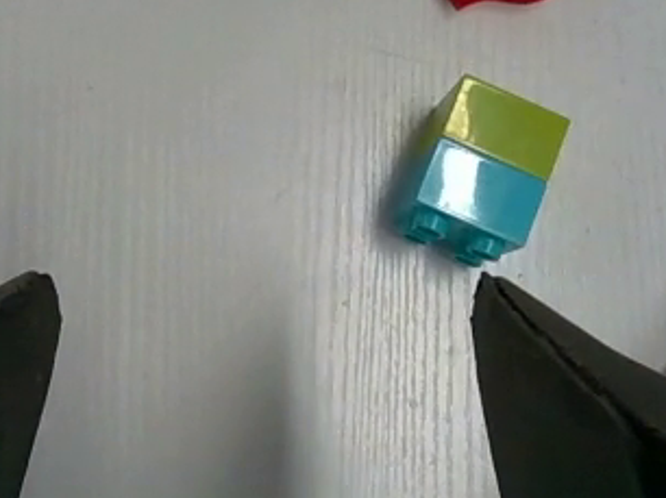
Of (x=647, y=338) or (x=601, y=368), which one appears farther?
(x=647, y=338)

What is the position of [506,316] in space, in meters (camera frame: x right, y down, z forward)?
(0.026, 0.010, 0.129)

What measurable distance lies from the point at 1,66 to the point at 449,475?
17.5 cm

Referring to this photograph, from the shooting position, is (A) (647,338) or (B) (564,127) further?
(A) (647,338)

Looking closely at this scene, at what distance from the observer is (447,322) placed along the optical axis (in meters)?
0.252

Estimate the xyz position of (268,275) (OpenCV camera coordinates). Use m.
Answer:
(-0.019, 0.007, 0.246)

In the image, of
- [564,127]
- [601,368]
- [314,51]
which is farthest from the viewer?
[314,51]

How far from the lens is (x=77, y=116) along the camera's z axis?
0.801ft

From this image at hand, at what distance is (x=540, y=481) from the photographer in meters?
0.112

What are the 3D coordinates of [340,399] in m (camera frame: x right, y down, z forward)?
(0.002, 0.042, 0.245)

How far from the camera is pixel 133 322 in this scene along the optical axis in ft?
0.785

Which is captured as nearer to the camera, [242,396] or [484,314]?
[484,314]

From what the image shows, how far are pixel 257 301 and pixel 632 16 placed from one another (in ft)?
0.493

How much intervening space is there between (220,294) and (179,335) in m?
0.016

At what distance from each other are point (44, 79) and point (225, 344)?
94 mm

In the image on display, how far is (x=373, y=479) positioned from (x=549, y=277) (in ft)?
0.259

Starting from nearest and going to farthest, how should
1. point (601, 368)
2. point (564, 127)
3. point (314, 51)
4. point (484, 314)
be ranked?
point (601, 368), point (484, 314), point (564, 127), point (314, 51)

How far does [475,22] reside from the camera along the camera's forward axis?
0.265m

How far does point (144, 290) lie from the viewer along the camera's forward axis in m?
0.241

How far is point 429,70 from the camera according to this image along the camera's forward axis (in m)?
0.261

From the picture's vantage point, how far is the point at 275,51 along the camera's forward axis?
255 millimetres

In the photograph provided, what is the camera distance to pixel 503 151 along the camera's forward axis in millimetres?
228

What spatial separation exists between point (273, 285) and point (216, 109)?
0.180 feet
